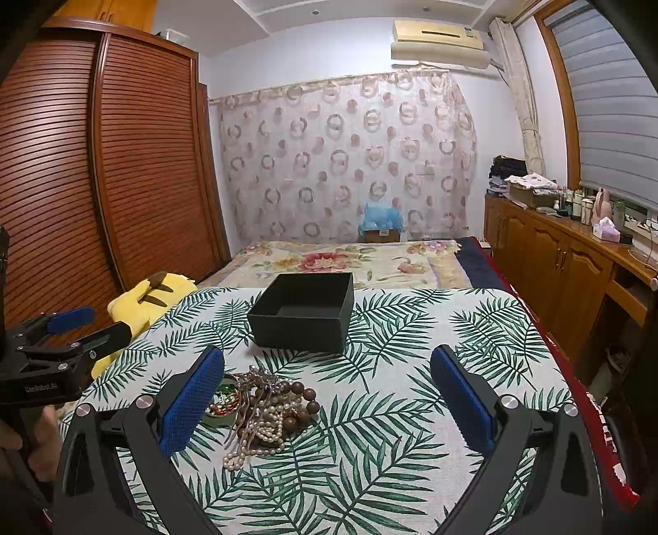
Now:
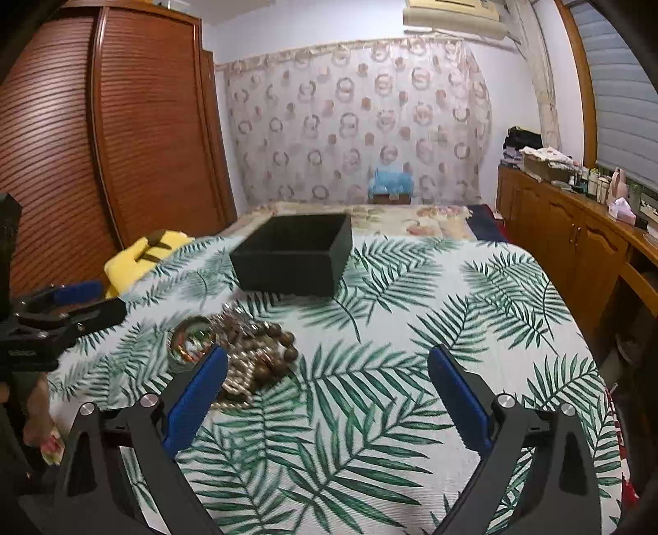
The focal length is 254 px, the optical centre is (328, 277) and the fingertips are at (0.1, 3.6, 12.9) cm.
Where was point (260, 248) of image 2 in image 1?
[274, 309]
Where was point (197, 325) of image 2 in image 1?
[222, 381]
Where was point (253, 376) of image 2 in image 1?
[283, 426]
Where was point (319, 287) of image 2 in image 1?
[330, 346]
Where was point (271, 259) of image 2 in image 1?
[286, 321]
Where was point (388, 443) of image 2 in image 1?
[397, 471]
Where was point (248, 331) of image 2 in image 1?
[276, 389]
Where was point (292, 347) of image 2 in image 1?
[314, 401]
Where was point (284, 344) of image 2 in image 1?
[307, 398]
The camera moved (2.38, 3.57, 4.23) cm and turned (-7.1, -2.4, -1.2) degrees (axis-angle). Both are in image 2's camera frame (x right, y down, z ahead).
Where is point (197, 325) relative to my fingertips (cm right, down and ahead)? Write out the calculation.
In image 1: (222, 381)
Lens distortion: large, but it has little effect on this depth
Corrected for the turn = (222, 381) rotated by (7.1, 2.4, 1.2) degrees = (237, 343)
Disparity in x = 237 − 197 = 40 px
Pixels from centre = 237 − 328 = -91 px
Depth = (focal length × move right − pixels from centre × move ahead) ÷ disparity = (254 × 2.38 − (-91) × 4.23) ÷ 40 = (604.52 − (-384.93)) ÷ 40 = 989.45 ÷ 40 = 24.7 cm
Right of the camera ≈ -14.2 cm
Down from the camera ≈ 5.2 cm
From the fingertips = (right, down, depth) − fingertips = (-14.2, 5.2, 24.7) − (0.1, 3.6, 12.9) = (-14.3, 1.6, 11.8) cm
Between the fingers? no
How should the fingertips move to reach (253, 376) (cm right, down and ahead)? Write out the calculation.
In image 1: (283, 426)
Lens distortion: large, but it has little effect on this depth
Corrected for the turn = (283, 426) rotated by (7.1, 2.4, 1.2) degrees = (294, 385)
Disparity in x = 294 − 253 = 41 px
Pixels from centre = 294 − 328 = -34 px
Depth = (focal length × move right − pixels from centre × move ahead) ÷ disparity = (254 × 2.38 − (-34) × 4.23) ÷ 41 = (604.52 − (-143.82)) ÷ 41 = 748.34 ÷ 41 = 18.3 cm
Right of the camera ≈ -5.8 cm
Down from the camera ≈ 7.8 cm
From the fingertips = (right, down, depth) − fingertips = (-5.8, 7.8, 18.3) − (0.1, 3.6, 12.9) = (-5.9, 4.2, 5.4) cm
Between the fingers? no
